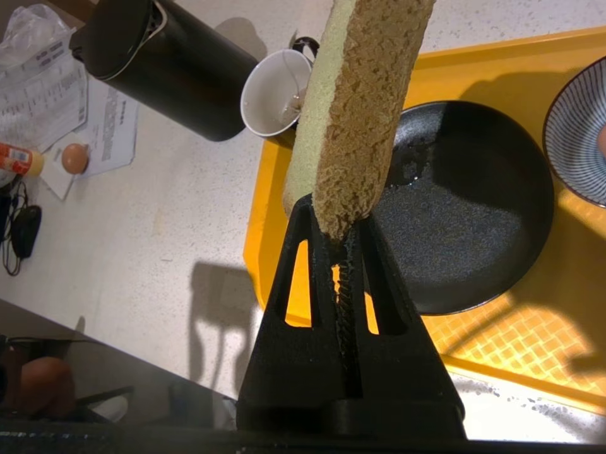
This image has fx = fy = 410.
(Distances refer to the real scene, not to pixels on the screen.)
Straight-line distance, the point at column 192, row 73 to the point at column 475, row 31: 31 centimetres.
The point at column 192, row 73 is at a depth of 47 centimetres.
The range from the camera to the point at column 229, row 331 is 52 centimetres.
